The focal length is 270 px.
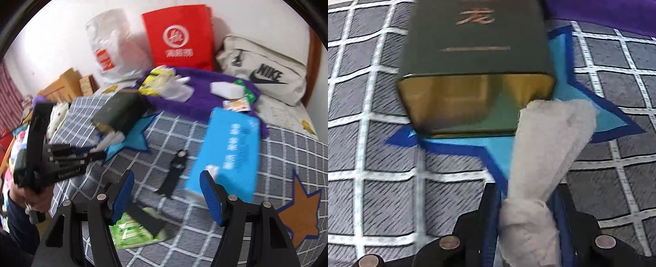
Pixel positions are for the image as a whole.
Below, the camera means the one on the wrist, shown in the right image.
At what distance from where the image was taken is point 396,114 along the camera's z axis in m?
0.173

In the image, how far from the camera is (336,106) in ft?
0.575

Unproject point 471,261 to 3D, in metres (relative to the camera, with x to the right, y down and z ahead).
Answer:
(-0.007, 0.039, 0.076)

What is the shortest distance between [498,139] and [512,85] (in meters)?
0.052

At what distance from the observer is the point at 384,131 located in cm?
16.5

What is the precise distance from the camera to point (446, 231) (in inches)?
5.47

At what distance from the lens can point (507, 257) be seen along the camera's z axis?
105mm

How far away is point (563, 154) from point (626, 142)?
0.077 m

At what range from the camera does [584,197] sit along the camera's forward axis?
0.485 ft

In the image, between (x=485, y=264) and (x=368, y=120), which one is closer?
(x=485, y=264)

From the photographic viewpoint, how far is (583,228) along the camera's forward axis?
8.5 cm

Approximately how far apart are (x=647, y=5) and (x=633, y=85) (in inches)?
3.30

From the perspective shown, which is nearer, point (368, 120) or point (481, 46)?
point (481, 46)

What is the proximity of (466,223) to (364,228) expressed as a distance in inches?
3.09

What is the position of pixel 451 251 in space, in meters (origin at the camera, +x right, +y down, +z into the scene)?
(-0.013, 0.037, 0.078)

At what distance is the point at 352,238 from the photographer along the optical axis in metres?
0.133
